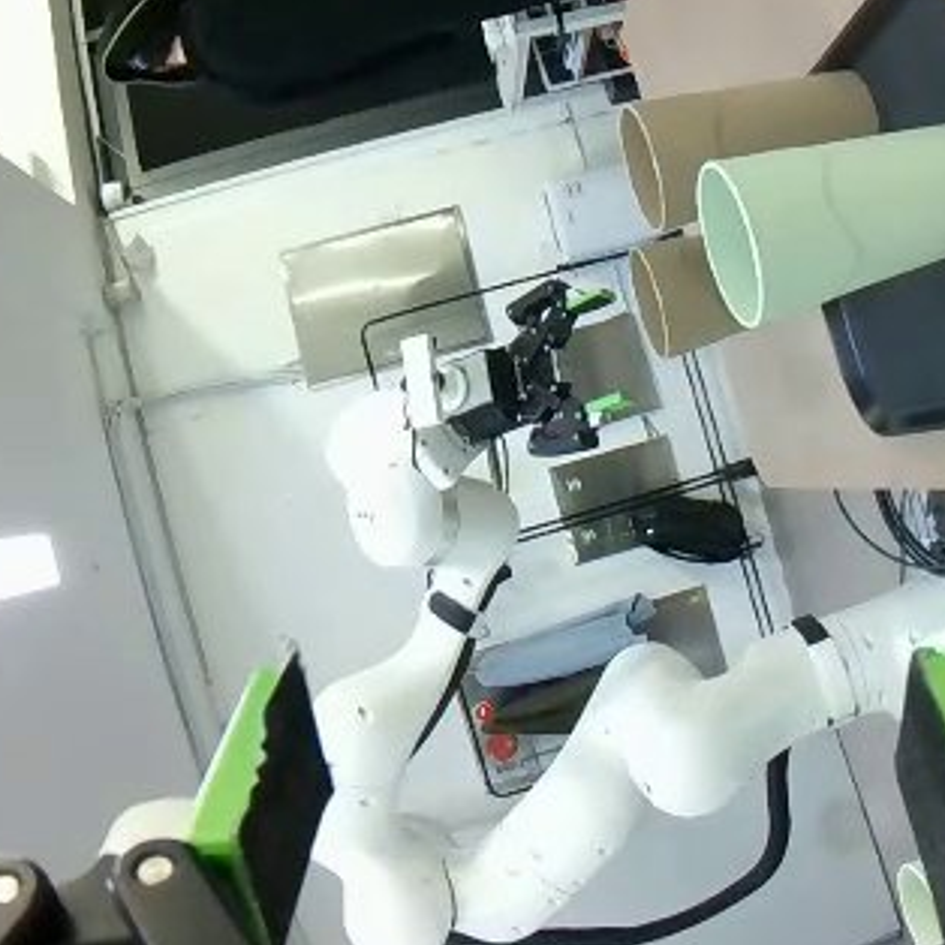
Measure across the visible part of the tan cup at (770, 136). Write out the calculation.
Actual size ~ 16.6 cm
Edge pixels: (631, 172), (873, 111)
Size in the image = sqrt((873 - 631)**2 + (172 - 111)**2) = 250 px
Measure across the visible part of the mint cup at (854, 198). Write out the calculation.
Actual size ~ 7.2 cm
Edge pixels: (838, 142), (880, 281)
Size in the image = sqrt((880 - 838)**2 + (281 - 142)**2) = 145 px
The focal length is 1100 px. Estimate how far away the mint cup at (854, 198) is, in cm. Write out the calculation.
Distance from the camera = focal length * actual size / size in the image = 1100 * 7.2 / 145 = 54.6 cm
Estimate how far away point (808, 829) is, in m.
4.138
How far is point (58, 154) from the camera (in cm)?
379.7
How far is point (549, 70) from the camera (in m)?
3.904
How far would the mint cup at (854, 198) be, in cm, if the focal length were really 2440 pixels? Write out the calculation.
Distance from the camera = focal length * actual size / size in the image = 2440 * 7.2 / 145 = 121.2 cm
